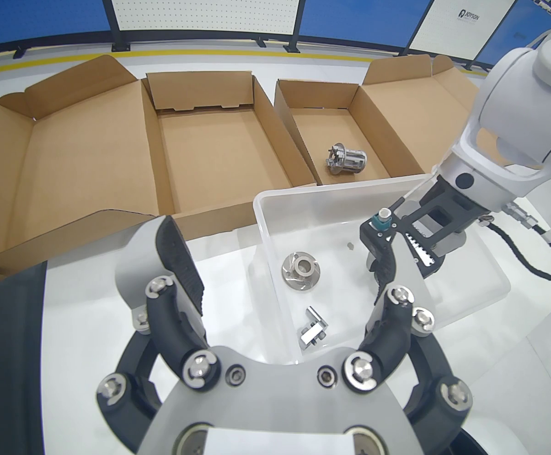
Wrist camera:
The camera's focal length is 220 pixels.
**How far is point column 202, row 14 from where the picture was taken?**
About 143.7 centimeters

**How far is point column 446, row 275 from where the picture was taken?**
About 35.4 centimeters

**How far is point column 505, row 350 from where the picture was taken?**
About 31.6 centimeters

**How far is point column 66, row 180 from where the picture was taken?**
About 29.3 centimeters

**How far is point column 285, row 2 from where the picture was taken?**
About 153.7 centimeters

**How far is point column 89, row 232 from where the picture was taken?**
About 24.4 centimeters

